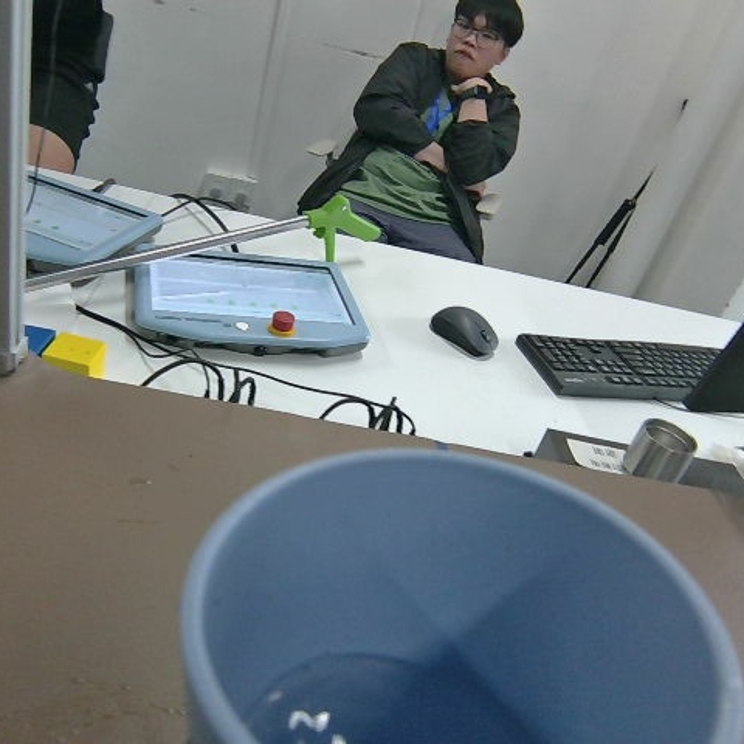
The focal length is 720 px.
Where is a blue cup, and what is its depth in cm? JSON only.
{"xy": [586, 634], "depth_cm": 18.9}
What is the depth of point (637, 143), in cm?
246.2
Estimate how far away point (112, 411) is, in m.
0.582
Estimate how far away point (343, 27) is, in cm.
224.9
